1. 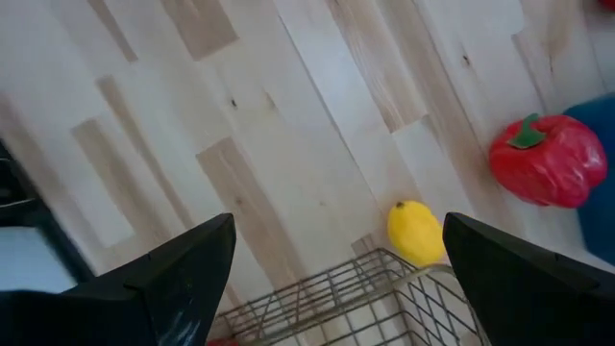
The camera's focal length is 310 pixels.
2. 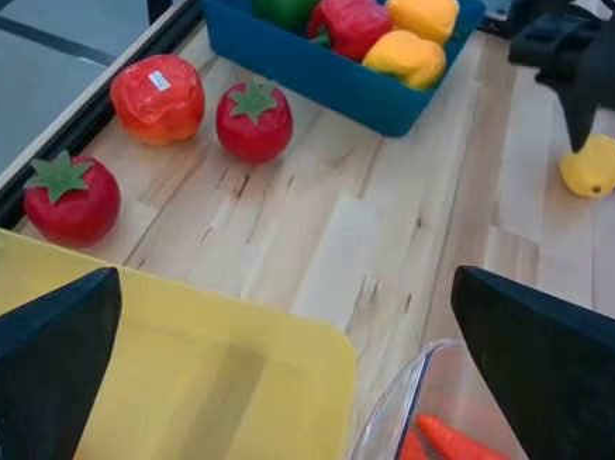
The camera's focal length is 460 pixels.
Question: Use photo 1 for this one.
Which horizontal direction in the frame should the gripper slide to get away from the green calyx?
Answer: left

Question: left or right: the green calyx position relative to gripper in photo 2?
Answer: left

